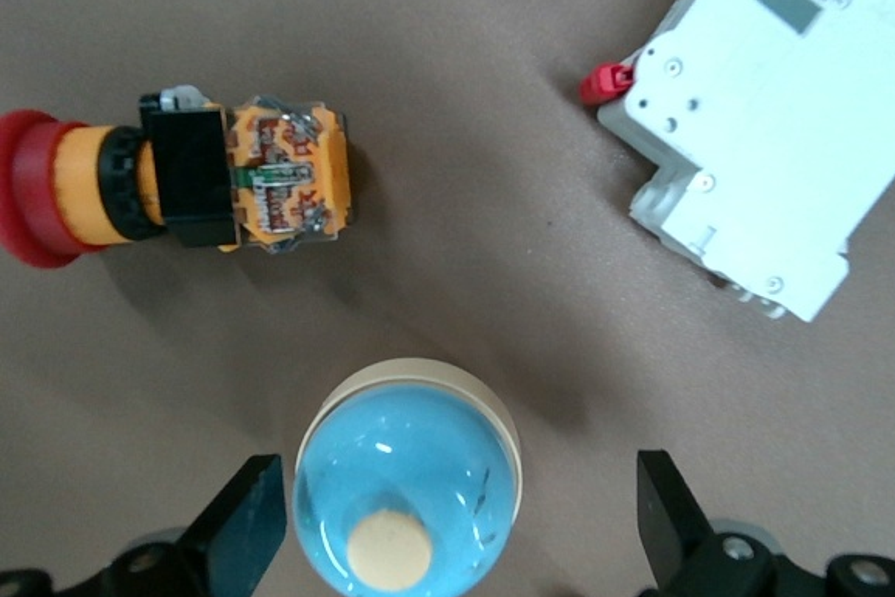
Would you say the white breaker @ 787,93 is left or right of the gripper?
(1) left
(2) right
2
